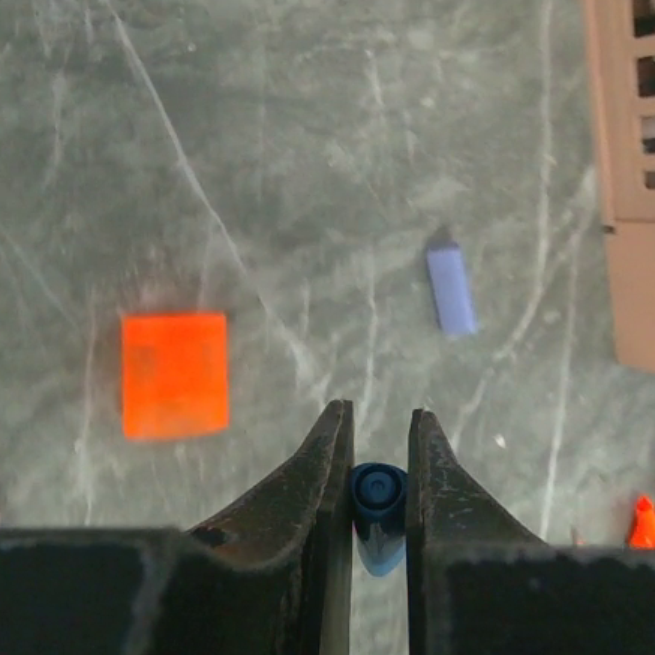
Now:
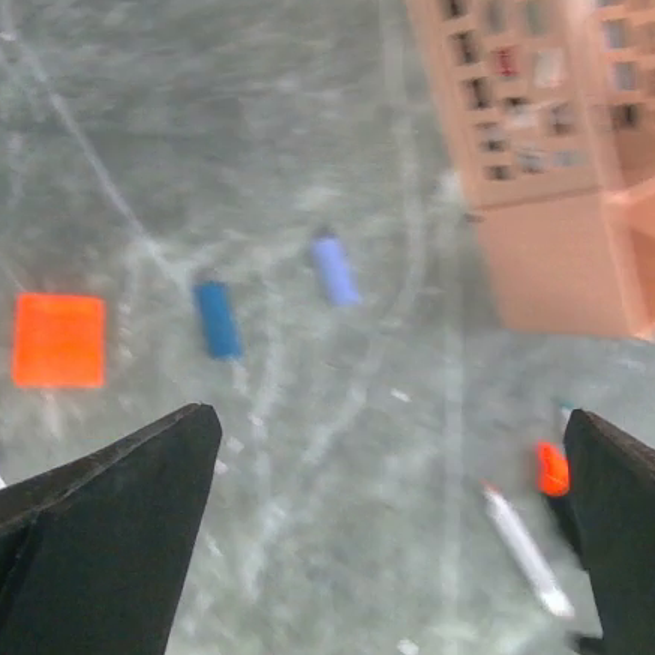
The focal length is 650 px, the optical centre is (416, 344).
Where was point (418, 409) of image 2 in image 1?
[516, 457]
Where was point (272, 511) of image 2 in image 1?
hidden
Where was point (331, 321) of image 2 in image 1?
[437, 351]
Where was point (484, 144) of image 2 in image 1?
[646, 141]
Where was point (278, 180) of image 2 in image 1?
[395, 166]
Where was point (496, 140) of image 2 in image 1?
out of view
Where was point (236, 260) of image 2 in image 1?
[333, 269]
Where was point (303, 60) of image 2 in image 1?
[443, 7]
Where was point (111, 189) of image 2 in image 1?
[185, 165]
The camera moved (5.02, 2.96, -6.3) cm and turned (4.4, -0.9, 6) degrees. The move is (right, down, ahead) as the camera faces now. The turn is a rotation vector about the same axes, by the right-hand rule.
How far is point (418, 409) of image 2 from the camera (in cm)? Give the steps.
Match in image 1: (516, 457)
Lens distortion: small
Without the rotation = (516, 457) rotated by (-4.4, 0.9, -6) degrees = (542, 498)
Disparity in x = 542 - 418 = 124 px
Pixels from centre = 542 - 416 = 126 px
Depth = (focal length * move right - pixels from centre * move ahead) / disparity = (650 * 5.02 - 126 * (-6.3)) / 124 = (3263 - (-793.8)) / 124 = 4056.8 / 124 = 32.7 cm
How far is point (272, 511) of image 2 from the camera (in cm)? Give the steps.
Match in image 1: hidden, so can't triangulate
Depth by eye ≈ 28.2 cm
